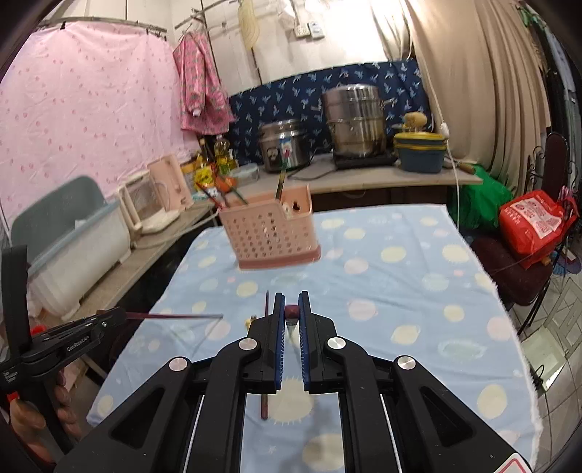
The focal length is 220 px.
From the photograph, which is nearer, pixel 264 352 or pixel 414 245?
pixel 264 352

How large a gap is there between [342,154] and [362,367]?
3.289ft

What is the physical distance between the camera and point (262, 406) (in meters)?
0.22

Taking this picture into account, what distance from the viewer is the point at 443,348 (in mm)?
226

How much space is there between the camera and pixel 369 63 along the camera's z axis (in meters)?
0.90

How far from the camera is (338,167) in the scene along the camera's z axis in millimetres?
940

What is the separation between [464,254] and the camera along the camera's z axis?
0.36 m

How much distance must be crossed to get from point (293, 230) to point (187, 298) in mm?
275

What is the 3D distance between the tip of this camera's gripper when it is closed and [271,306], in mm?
263

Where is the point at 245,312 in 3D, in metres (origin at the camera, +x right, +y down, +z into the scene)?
(-0.083, 0.120, 0.383)

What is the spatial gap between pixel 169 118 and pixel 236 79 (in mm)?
522

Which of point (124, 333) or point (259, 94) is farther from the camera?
point (259, 94)

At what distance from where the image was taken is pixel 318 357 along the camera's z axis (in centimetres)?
7.4

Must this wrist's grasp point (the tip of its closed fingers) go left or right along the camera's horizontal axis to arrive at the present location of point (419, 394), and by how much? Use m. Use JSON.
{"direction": "right", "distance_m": 0.037}

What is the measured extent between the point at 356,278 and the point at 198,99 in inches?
48.92

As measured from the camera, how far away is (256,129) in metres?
1.27

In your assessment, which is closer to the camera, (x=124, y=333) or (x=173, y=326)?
(x=173, y=326)

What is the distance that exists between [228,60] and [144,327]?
1.58 m

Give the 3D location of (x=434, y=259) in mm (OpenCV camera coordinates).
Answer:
(275, 28, 374)

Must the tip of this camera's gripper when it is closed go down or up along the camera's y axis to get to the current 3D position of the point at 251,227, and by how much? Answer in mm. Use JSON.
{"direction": "up", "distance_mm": 71}

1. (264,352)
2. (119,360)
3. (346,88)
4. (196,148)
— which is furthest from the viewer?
(196,148)

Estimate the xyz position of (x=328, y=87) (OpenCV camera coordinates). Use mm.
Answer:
(202, -882, 1033)

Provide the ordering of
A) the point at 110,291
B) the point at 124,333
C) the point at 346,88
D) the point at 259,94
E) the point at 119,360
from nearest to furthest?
the point at 119,360 → the point at 110,291 → the point at 124,333 → the point at 346,88 → the point at 259,94

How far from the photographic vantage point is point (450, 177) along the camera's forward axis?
0.67 metres

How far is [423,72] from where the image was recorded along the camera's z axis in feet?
2.41

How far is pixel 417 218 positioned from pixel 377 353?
0.40 metres

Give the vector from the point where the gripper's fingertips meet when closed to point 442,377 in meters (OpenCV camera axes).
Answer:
(0.180, 0.125, 0.063)
